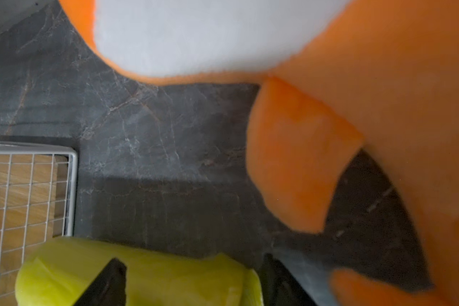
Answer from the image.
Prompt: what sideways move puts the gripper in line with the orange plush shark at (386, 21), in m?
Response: right 0.035 m

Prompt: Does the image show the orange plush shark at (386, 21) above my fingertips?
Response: yes

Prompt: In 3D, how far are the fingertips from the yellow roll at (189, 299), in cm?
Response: around 1.0 cm

